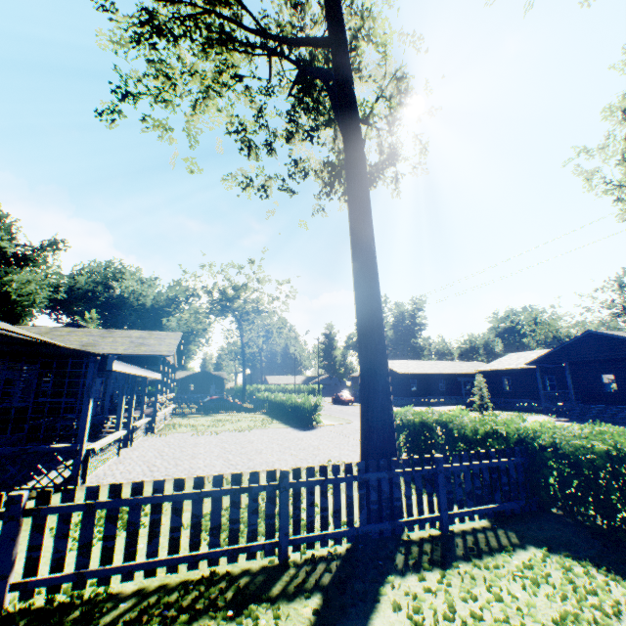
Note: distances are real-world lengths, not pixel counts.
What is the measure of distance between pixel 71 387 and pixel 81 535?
1701 centimetres

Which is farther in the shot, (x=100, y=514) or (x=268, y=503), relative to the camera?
(x=100, y=514)

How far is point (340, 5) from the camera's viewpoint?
7230 millimetres

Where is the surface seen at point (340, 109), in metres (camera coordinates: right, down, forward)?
(0.66, -4.86, 7.46)

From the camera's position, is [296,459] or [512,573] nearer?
[512,573]

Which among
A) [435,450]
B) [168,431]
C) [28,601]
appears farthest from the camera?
[168,431]

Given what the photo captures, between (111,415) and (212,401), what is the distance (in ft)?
45.8

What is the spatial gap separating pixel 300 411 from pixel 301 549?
1727cm

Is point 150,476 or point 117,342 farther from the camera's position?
point 117,342

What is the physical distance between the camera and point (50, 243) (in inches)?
2003

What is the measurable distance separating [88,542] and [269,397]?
30223 millimetres

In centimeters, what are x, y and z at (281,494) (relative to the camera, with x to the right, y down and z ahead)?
(-50, 287, 495)

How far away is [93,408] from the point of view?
1917 centimetres

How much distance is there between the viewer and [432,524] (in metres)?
5.73

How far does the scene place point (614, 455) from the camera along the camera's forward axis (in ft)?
17.1

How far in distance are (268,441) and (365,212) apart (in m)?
12.3

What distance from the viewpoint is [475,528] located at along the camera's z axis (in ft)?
19.2

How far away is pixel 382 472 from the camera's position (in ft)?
18.4

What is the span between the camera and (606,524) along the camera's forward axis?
5.32m

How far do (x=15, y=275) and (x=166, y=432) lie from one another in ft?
119

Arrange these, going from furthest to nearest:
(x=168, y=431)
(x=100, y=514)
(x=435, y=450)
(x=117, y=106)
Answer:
(x=168, y=431)
(x=117, y=106)
(x=435, y=450)
(x=100, y=514)

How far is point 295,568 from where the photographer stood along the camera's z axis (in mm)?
4594

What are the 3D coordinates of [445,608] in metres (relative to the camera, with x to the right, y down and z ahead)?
(1.59, 3.54, 3.75)
